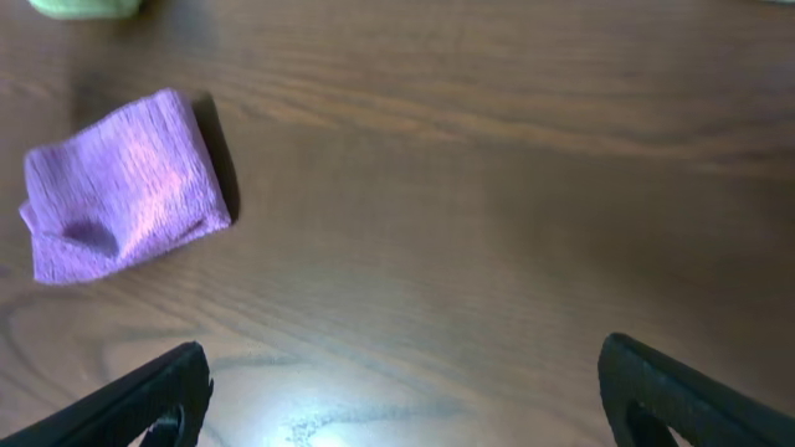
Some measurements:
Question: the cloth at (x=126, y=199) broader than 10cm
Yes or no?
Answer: Yes.

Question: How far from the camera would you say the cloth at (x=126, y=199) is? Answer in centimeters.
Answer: The camera sees the cloth at (x=126, y=199) at a depth of 32.6cm.

